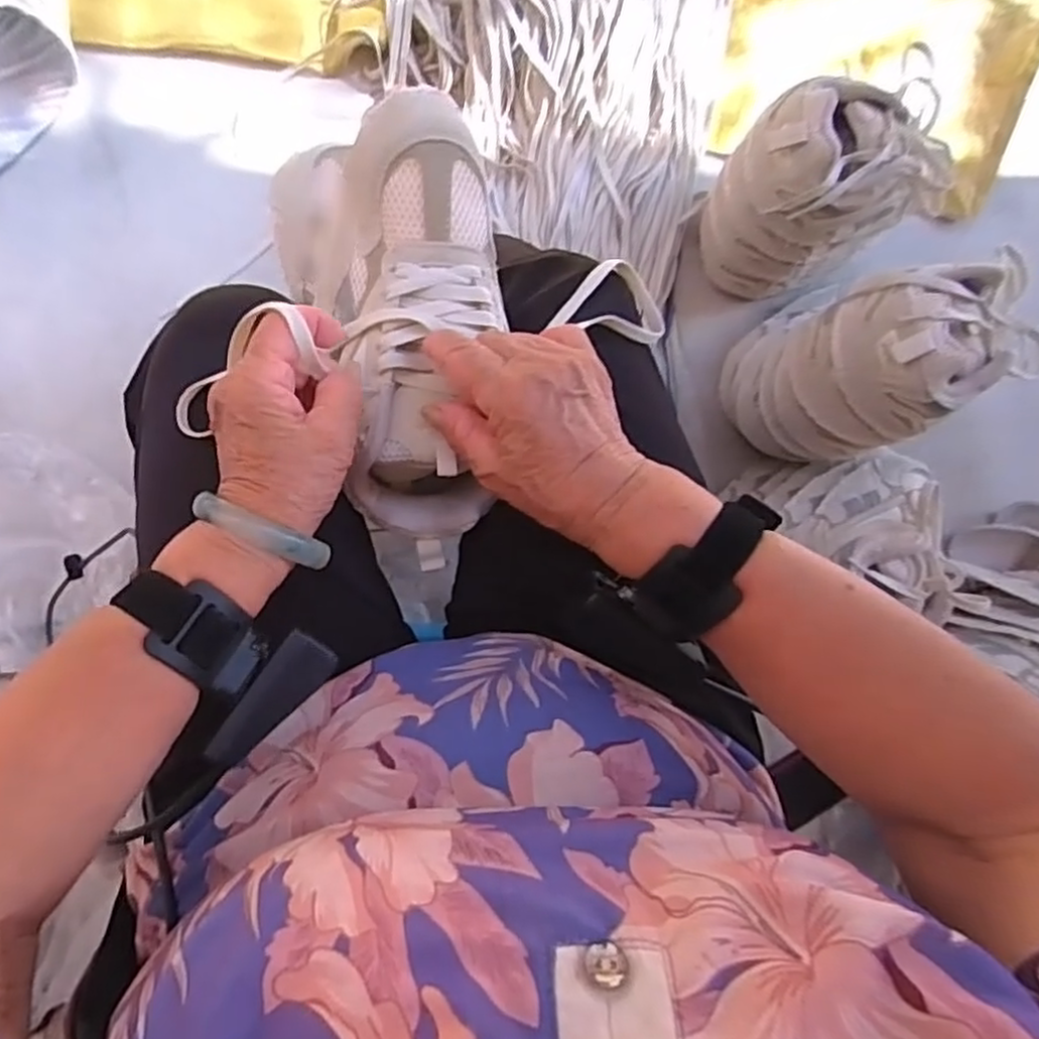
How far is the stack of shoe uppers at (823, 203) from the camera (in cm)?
68.1
